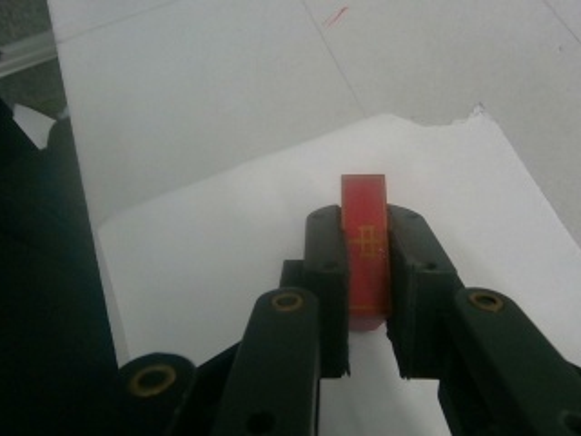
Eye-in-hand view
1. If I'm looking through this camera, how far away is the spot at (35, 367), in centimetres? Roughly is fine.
That's 15 cm.
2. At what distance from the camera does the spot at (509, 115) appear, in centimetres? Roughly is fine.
Its depth is about 14 cm.
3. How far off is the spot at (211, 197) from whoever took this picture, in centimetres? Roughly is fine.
Looks like 14 cm.
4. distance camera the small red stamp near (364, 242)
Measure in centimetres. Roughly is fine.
9 cm or so.
